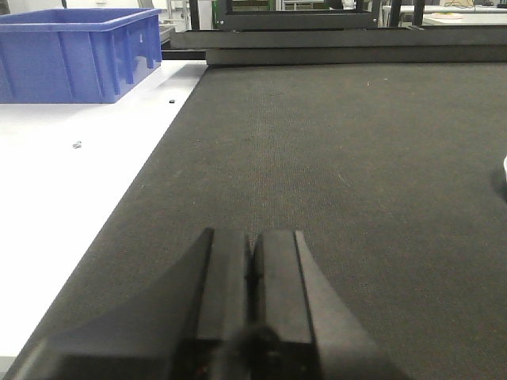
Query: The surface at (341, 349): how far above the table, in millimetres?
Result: Around 149 mm
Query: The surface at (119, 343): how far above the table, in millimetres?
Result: Around 156 mm
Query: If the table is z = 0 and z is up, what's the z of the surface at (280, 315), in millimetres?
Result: Around 148 mm
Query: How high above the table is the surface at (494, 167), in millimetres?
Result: Around 0 mm
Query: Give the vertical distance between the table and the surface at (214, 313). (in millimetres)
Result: Around 148 mm
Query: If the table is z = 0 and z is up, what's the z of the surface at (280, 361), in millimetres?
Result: Around 146 mm
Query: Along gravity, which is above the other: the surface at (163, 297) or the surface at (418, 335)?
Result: The surface at (163, 297)
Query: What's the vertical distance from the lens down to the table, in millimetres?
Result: Around 207 mm
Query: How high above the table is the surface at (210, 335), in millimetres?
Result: Around 148 mm
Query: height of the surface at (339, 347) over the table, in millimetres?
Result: Around 149 mm
